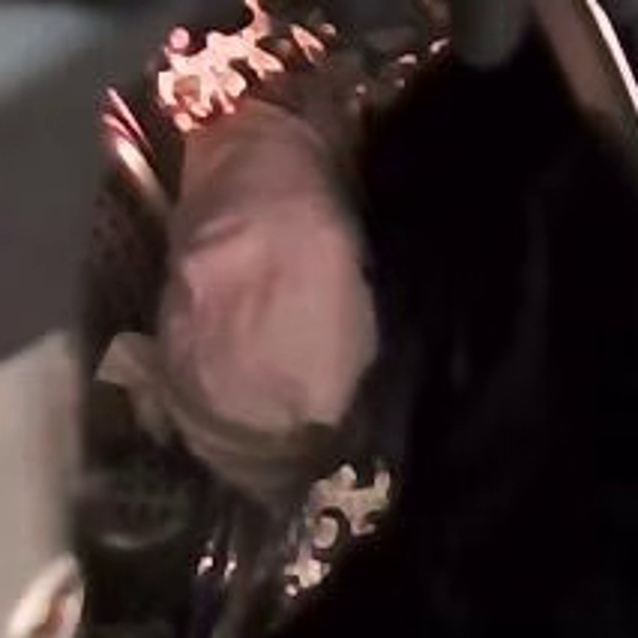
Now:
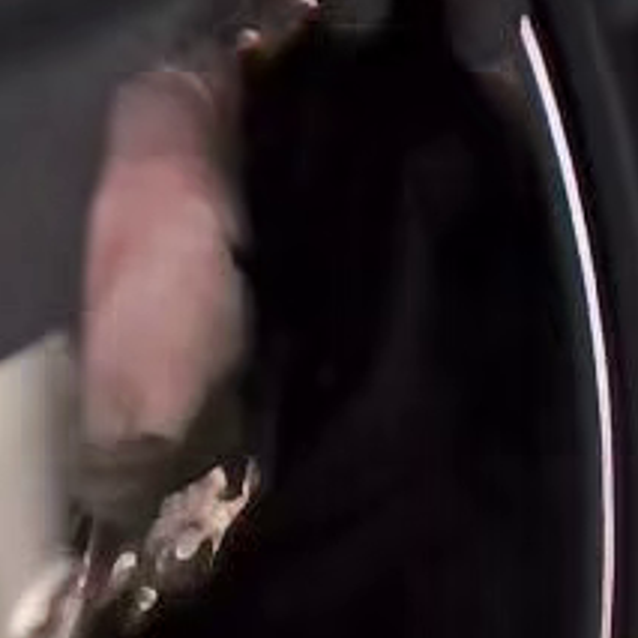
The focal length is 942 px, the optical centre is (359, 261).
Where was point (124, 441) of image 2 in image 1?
[292, 431]
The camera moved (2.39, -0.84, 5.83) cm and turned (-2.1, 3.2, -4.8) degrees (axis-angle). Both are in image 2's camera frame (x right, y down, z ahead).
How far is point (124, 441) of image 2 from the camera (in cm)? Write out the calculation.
In image 1: (292, 431)
Lens distortion: small
Without the rotation = (292, 431) rotated by (2.1, -3.2, 4.8) degrees = (227, 388)
Disparity in x = 227 - 124 = 103 px
Pixels from centre = 227 - 359 = -132 px
Depth = (focal length × move right - pixels from centre × move ahead) / disparity = (942 × 2.39 - (-132) × 5.83) / 103 = (2251.38 - (-769.56)) / 103 = 3020.94 / 103 = 29.3 cm
